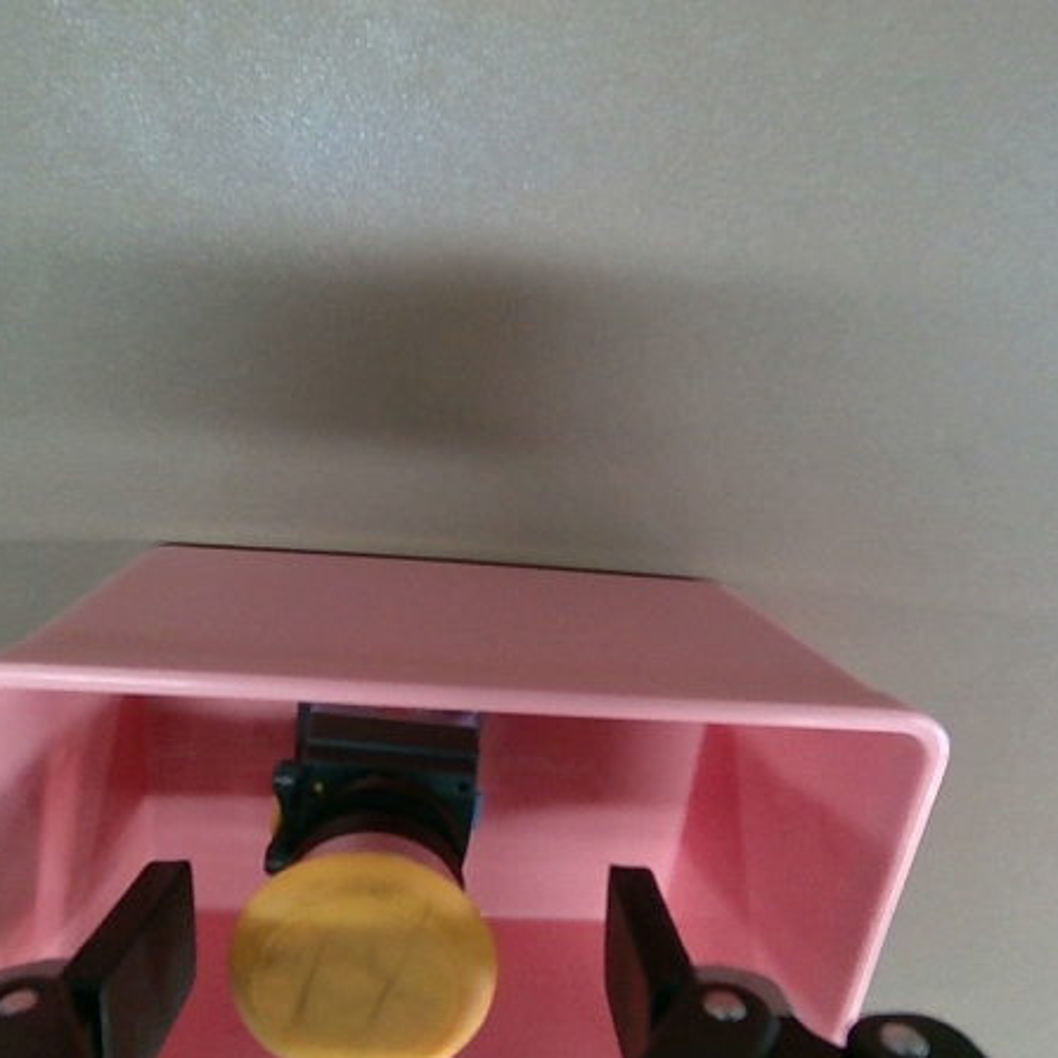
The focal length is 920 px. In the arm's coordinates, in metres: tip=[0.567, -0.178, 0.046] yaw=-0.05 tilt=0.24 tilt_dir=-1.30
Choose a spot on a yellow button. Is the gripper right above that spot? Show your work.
Yellow button: pixel (363, 976)
Spot straight below the gripper: (407, 905)
Offset right in the image ≈ -0.006 m
Offset up in the image ≈ 0.016 m, ignoring height (the point only appears below the landing spot because of the viewpoint)
Image right, in the arm's axes = (cos(yaw), sin(yaw)) = (cos(-0.05), sin(-0.05)) = (0.999, -0.050)
Image up, in the arm's axes = (-sin(yaw), cos(yaw)) = (0.050, 0.999)
Move = offset right × image right + offset up × image up = -0.006 × (0.999, -0.050) + 0.016 × (0.050, 0.999) = (-0.005, 0.016) m
Target = tip + move = (0.567, -0.178) + (-0.005, 0.016) = (0.562, -0.162) m
Length of the move = √((-0.005)² + 0.016²) = 0.017 m
Lined up (within 0.02 m)? 0.017 < 0.02, so yes
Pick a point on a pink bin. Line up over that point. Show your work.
Pink bin: pixel (417, 687)
Spot straight below the gripper: (407, 905)
Offset right in the image ≈ 0.003 m
Offset up in the image ≈ 0.053 m
Image right, in the arm's axes = (cos(yaw), sin(yaw)) = (cos(-0.05), sin(-0.05)) = (0.999, -0.050)
Image up, in the arm's axes = (-sin(yaw), cos(yaw)) = (0.050, 0.999)
Move = offset right × image right + offset up × image up = 0.003 × (0.999, -0.050) + 0.053 × (0.050, 0.999) = (0.006, 0.053) m
Target = tip + move = (0.567, -0.178) + (0.006, 0.053) = (0.573, -0.125) m
Length of the move = √(0.006² + 0.053²) = 0.053 m
Already lined up (within 0.02 m)? 0.053 ≥ 0.02, so no
